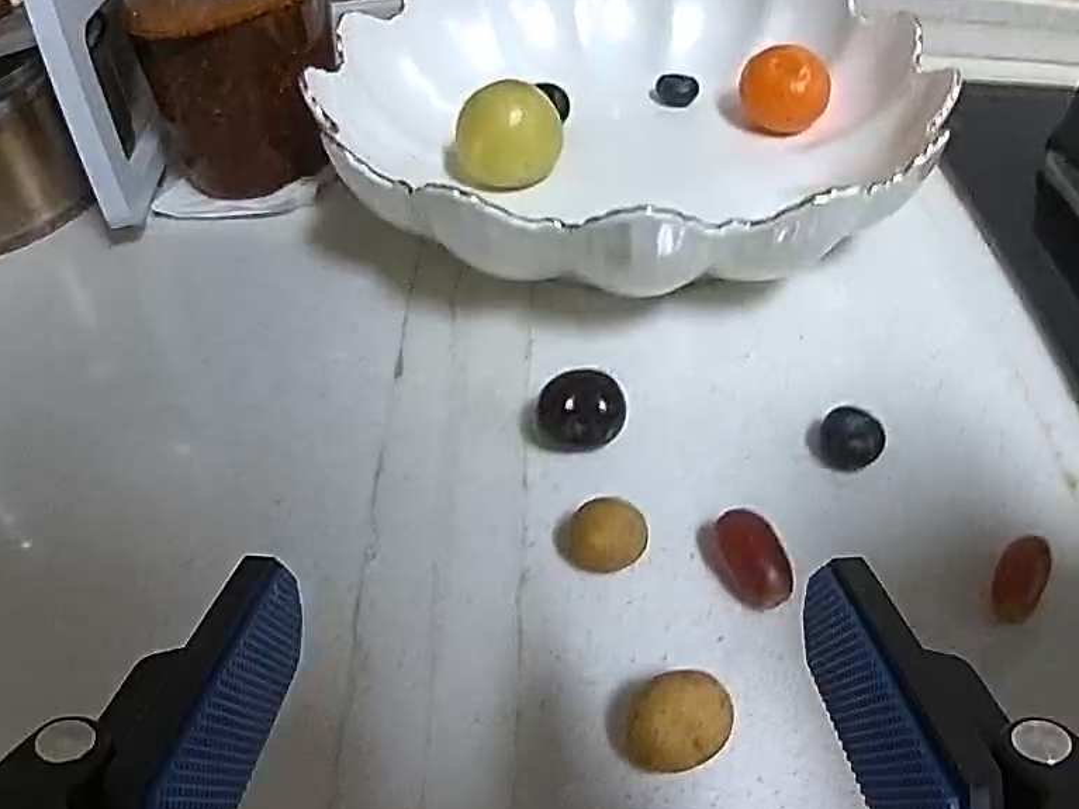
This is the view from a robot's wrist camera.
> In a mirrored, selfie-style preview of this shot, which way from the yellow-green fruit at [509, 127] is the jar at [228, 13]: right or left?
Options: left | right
right
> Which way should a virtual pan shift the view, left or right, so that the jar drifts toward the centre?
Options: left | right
left
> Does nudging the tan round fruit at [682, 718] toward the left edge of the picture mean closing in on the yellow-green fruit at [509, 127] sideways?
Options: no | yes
yes
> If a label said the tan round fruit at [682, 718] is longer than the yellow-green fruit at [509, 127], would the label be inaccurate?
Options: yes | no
yes
